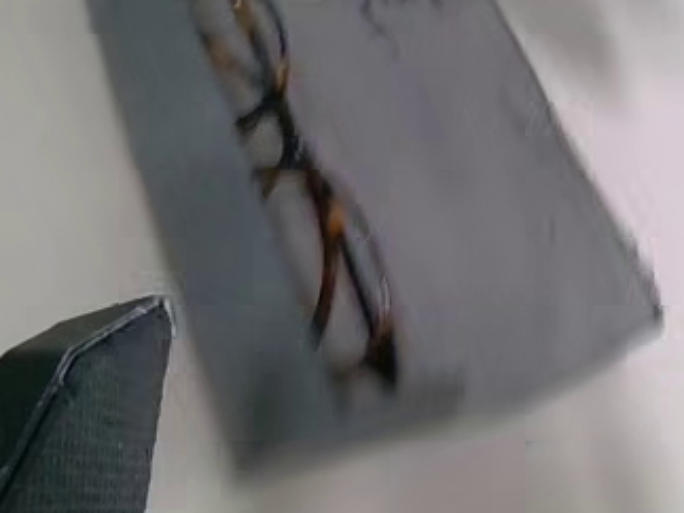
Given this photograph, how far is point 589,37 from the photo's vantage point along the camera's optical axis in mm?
324

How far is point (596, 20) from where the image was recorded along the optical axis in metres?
0.33

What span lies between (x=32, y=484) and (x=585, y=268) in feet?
0.69

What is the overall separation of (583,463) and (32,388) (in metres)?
0.17

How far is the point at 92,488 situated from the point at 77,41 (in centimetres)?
17.8

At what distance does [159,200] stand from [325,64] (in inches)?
3.09

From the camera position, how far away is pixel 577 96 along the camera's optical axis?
0.977 ft

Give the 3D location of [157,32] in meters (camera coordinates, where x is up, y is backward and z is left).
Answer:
(0.057, -0.215, 0.046)

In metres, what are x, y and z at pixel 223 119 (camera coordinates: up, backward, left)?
(0.033, -0.205, 0.028)

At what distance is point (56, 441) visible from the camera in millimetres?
70

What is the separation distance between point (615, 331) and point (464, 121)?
0.08 m

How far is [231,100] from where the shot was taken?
22.9 cm

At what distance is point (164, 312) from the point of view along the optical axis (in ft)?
0.34

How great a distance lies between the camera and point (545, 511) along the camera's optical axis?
0.20m

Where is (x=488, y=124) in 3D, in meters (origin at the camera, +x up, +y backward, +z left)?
(0.043, -0.268, -0.047)

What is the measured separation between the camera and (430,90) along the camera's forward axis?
0.27m

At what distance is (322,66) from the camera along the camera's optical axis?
0.25 meters
